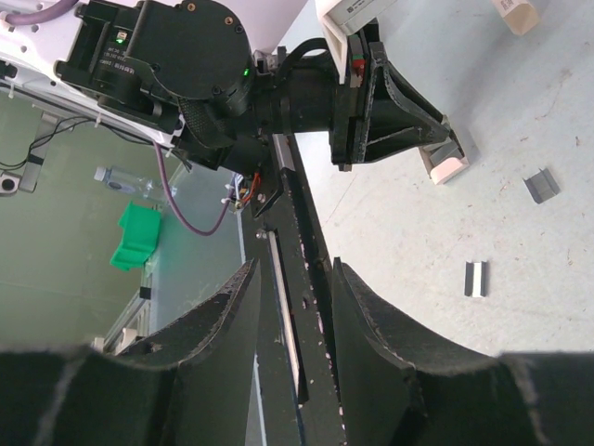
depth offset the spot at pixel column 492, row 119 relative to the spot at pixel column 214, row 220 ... -40.8 cm
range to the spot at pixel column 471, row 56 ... 36.4 cm
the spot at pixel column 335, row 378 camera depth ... 38.5 cm
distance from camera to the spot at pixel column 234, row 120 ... 28.3 cm
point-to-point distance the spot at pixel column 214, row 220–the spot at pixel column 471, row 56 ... 50.7 cm
